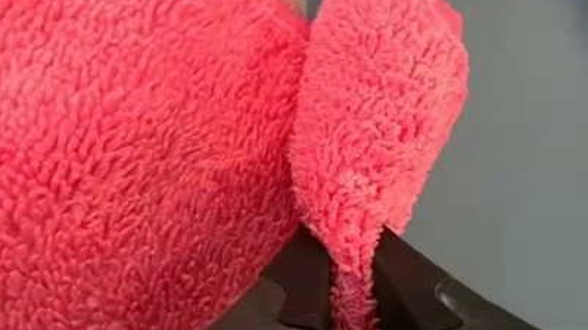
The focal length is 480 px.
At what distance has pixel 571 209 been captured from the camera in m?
0.227

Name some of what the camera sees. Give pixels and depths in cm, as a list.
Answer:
- towel (87, 153): 10.0 cm

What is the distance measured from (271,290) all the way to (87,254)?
0.164ft

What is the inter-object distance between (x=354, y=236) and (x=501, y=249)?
0.122 metres

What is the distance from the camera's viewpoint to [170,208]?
10.8 cm

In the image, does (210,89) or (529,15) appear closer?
(210,89)

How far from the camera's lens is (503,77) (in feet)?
0.678

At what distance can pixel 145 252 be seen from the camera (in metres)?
0.106

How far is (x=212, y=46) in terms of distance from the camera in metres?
0.115

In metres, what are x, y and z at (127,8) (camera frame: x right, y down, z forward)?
(-0.037, -0.035, 0.106)

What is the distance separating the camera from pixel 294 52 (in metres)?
0.124

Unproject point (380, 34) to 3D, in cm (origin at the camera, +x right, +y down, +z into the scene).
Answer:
(2.0, -3.0, 10.8)

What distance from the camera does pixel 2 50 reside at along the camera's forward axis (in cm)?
9.5

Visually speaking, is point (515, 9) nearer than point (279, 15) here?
No

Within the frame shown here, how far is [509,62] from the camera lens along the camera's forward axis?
21.2 cm

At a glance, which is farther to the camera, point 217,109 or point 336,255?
point 217,109

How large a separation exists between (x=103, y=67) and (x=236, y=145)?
0.112 ft

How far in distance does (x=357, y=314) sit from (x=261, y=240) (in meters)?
0.042
